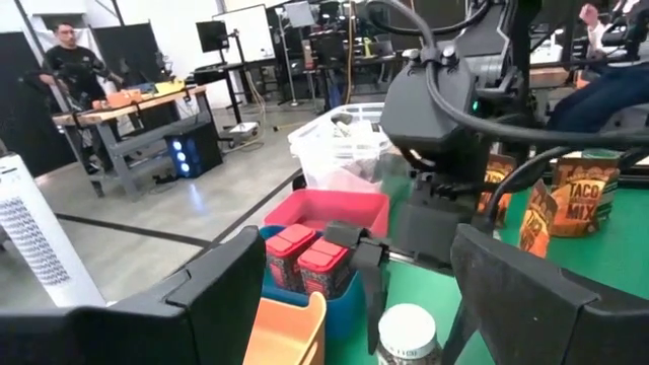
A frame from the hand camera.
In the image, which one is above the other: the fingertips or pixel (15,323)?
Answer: The fingertips.
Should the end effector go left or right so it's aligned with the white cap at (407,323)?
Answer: Right.
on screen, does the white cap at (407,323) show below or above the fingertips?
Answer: Below.
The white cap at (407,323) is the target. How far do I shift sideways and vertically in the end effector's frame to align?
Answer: Right by 5.4 centimetres, down by 14.0 centimetres.
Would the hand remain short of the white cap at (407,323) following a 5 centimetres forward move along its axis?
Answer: Yep.
